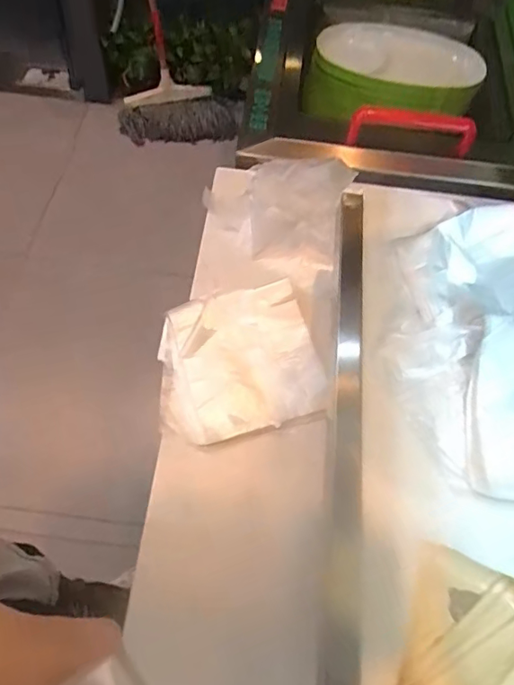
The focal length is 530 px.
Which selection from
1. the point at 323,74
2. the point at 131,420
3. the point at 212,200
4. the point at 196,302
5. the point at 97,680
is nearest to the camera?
the point at 97,680

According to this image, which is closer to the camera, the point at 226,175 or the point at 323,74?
the point at 226,175

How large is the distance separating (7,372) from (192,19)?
4.301 ft

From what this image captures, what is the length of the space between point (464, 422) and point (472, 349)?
0.279 feet

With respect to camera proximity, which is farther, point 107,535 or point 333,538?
point 107,535

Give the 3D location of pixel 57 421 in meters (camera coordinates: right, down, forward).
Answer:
(-0.637, 0.250, 1.688)

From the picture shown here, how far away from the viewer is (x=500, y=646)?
464 millimetres

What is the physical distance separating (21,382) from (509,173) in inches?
58.63

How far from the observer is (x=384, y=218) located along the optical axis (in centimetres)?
71.1

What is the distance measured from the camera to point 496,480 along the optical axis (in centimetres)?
53.9

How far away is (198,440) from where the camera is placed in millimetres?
660

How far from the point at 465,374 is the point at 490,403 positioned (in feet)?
0.133

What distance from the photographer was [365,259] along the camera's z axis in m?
0.681

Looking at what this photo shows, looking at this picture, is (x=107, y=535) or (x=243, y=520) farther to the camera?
(x=107, y=535)

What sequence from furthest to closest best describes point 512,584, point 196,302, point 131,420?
point 131,420, point 196,302, point 512,584

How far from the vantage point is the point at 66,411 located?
1706 millimetres

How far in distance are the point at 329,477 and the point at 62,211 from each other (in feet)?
4.567

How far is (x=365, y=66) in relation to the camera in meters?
1.119

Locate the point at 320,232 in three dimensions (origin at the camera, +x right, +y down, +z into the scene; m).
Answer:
(0.098, -0.170, 0.819)

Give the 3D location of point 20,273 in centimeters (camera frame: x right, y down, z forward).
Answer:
(-75.6, -21.9, 169.2)

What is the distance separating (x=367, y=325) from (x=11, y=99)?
1.886 m

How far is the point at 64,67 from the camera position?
1.986m

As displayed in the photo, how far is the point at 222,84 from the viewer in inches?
78.92
